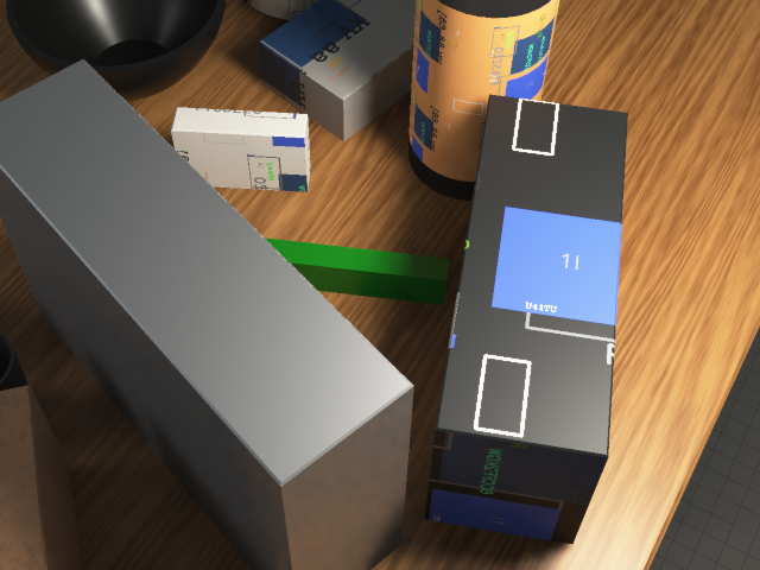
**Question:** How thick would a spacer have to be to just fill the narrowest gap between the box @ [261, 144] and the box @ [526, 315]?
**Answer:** 9 cm

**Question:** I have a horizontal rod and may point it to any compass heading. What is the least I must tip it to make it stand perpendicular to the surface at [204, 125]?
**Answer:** 88 degrees

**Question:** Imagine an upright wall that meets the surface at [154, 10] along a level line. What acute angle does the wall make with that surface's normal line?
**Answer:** 49 degrees

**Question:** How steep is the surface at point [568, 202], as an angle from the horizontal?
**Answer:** 0 degrees

